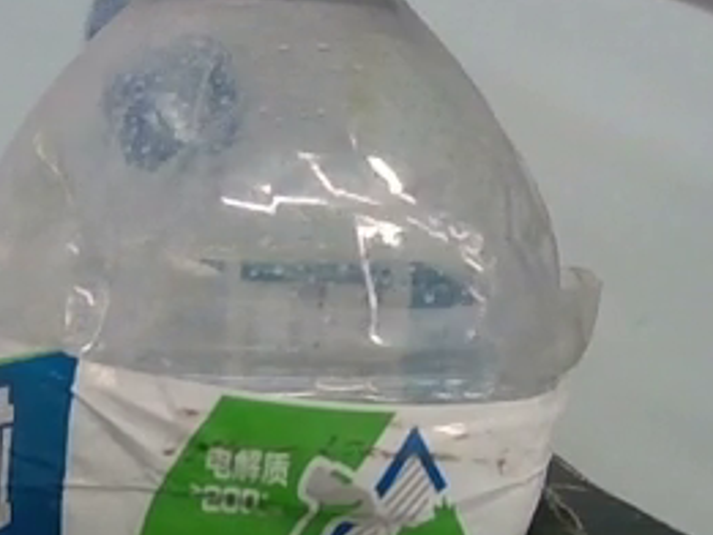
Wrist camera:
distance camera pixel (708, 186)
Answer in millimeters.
623 mm from the camera.

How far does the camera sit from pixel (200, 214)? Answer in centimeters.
Its depth is about 9.5 cm.

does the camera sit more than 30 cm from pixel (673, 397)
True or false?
true

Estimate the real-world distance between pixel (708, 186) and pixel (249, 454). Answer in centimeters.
Roughly 57.3 cm in a straight line.

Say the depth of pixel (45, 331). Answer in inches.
I'd say 3.7 in.

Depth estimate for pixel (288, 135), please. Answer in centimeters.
Depth: 9.8 cm.

